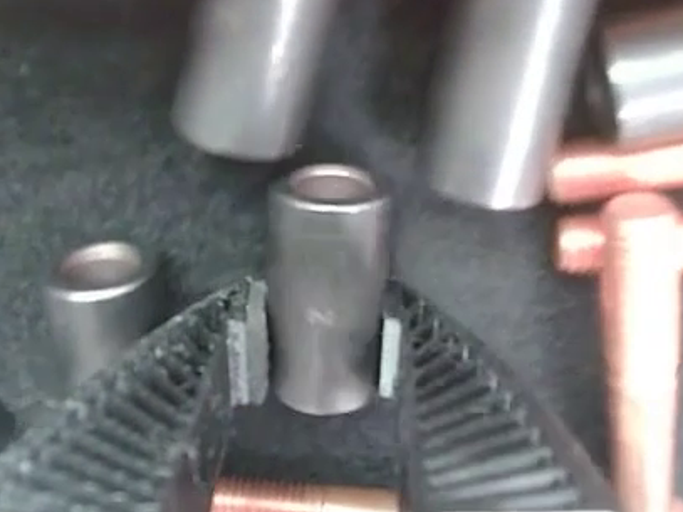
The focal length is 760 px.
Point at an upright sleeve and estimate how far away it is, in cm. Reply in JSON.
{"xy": [329, 249], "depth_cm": 11.0}
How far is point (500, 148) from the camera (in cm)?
10.3
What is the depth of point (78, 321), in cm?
12.5
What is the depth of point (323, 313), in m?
0.115
